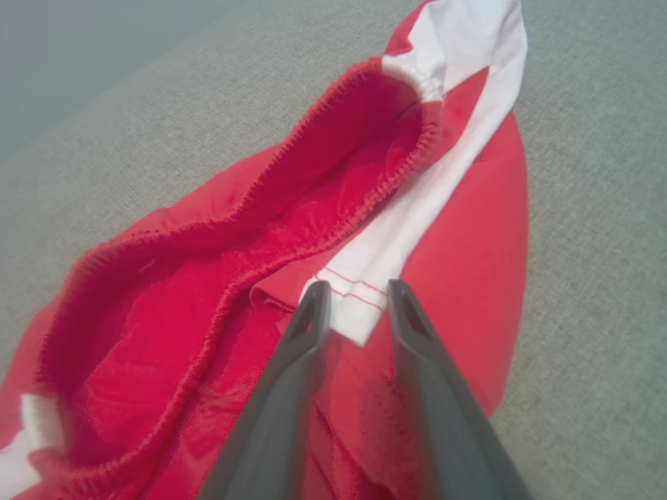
Range to the point at [486, 101]?

Depth: 6 in.

So how far away from us is the point at [26, 288] in this picture?

Roughly 7 in from the viewpoint.

Range to the point at [424, 233]?

About 5 in.

